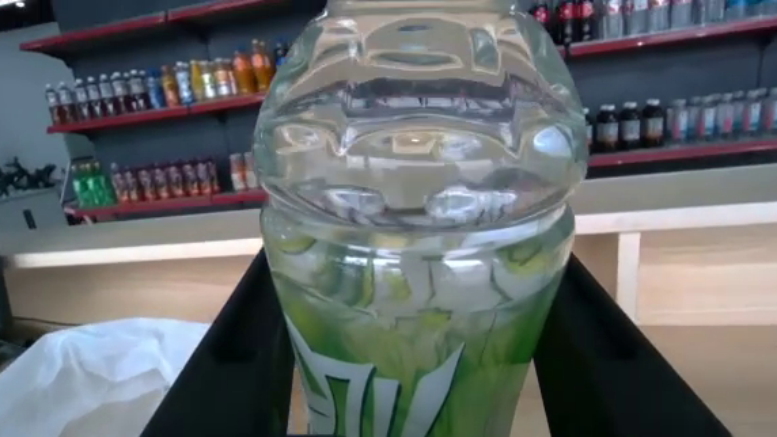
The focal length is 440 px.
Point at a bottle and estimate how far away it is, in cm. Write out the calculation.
Position in the image: (652, 114)
Endpoints: (653, 99), (653, 147)
Size in pixels = 147 − 99 = 48 px
True size ≈ 17.9 cm
Depth = focal length × true size / size in pixels = 440 × 17.9 / 48 = 164.1 cm
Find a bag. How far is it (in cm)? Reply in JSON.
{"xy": [63, 409], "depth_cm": 43.0}
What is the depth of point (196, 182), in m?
1.970
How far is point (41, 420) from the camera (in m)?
0.411
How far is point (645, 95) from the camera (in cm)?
174.1
